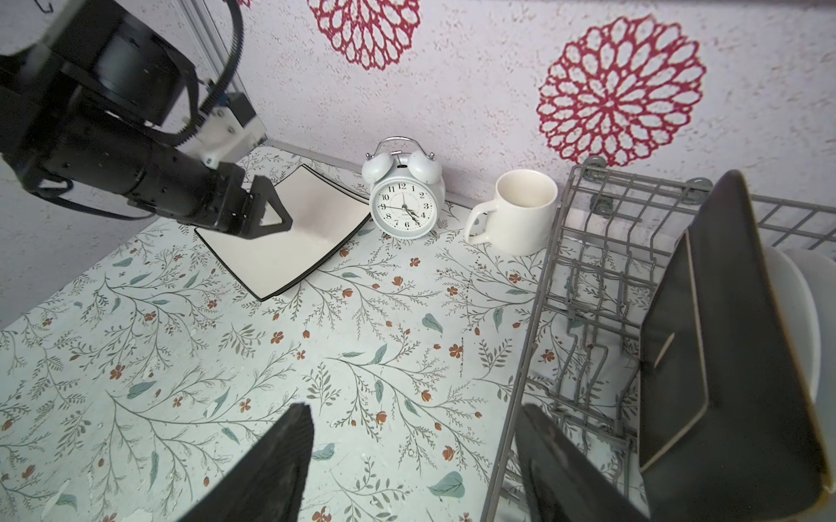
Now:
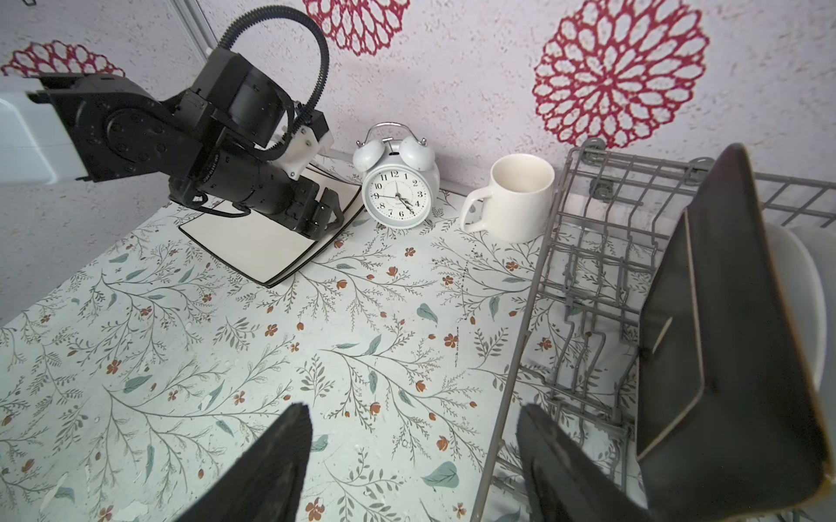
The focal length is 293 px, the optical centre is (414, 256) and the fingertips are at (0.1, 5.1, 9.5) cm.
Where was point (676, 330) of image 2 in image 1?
[678, 345]
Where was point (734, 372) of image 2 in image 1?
[737, 388]
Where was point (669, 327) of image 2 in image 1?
[672, 342]
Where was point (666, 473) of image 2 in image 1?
[668, 485]
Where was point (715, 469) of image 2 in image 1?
[720, 480]
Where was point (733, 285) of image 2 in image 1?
[734, 304]
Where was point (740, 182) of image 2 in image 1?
[738, 206]
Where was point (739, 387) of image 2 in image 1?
[742, 403]
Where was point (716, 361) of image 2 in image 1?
[718, 376]
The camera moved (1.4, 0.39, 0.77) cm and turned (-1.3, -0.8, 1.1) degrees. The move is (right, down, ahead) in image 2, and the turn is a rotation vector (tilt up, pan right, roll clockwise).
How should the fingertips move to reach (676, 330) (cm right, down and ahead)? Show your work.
In image 1: (678, 345)
Lens distortion: small
Without the rotation = (678, 345) rotated by (1.3, 0.8, -1.1) degrees = (685, 334)
Disparity in x = 685 - 676 = 9 px, too small to triangulate
Depth ≈ 19.2 cm
Right of the camera ≈ 17.2 cm
Down from the camera ≈ 4.6 cm
Offset = (right, down, depth) - fingertips = (17.2, 4.6, 19.2) - (0.1, 5.1, 9.5) = (17.1, -0.5, 9.7) cm
If I closed now, would that point be between the fingertips? no
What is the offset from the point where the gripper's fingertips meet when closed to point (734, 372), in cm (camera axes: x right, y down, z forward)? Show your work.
In image 1: (737, 388)
Lens distortion: small
Without the rotation = (737, 388) rotated by (1.3, 0.8, -1.1) degrees = (745, 376)
Disparity in x = 745 - 734 = 11 px
Pixels from centre = 745 - 414 = 331 px
Depth = (focal length * move right - pixels from centre * move ahead) / disparity = (293 * 1.4 - 331 * 0.77) / 11 = (410.2 - 254.87) / 11 = 155.33 / 11 = 14.1 cm
Right of the camera ≈ 15.4 cm
Down from the camera ≈ 5.2 cm
Offset = (right, down, depth) - fingertips = (15.4, 5.2, 14.1) - (0.1, 5.1, 9.5) = (15.3, 0.1, 4.6) cm
If I closed now, would that point be between the fingertips? no
